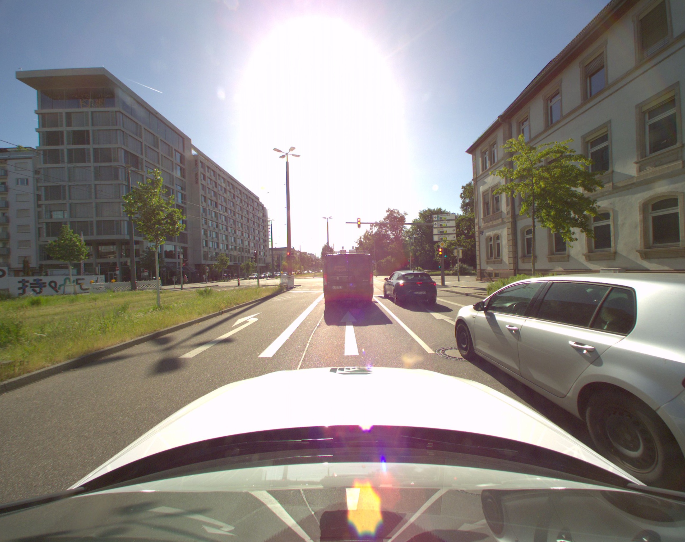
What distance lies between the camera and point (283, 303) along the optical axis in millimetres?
11981

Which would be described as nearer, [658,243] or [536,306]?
[536,306]

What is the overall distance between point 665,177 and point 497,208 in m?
15.1

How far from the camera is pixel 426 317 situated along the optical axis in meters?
7.90

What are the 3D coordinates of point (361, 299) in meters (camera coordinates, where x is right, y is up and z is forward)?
(0.55, -1.17, 10.24)

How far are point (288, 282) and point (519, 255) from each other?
1952cm

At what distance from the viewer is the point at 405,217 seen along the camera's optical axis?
71.3 metres

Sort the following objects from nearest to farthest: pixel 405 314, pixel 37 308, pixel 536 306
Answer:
pixel 536 306 → pixel 405 314 → pixel 37 308

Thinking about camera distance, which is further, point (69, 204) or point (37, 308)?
point (69, 204)

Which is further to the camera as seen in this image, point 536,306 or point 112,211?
point 112,211

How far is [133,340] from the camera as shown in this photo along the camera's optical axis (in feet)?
17.7

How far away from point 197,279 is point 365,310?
185 feet

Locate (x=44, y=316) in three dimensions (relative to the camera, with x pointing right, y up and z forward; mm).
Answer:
(-12488, -1906, 10579)

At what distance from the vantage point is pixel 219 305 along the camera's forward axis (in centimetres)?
1018

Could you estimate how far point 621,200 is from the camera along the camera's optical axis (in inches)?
446

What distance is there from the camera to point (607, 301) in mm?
2115

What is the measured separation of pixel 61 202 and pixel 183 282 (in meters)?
23.0

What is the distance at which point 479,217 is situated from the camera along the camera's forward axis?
23063 mm

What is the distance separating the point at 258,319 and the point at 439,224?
1770 cm

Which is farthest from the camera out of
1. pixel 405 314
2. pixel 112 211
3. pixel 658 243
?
pixel 112 211

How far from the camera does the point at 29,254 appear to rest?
1918 inches

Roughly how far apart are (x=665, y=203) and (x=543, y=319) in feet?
42.5

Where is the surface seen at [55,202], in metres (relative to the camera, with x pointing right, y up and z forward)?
(-50.14, 11.40, 43.97)
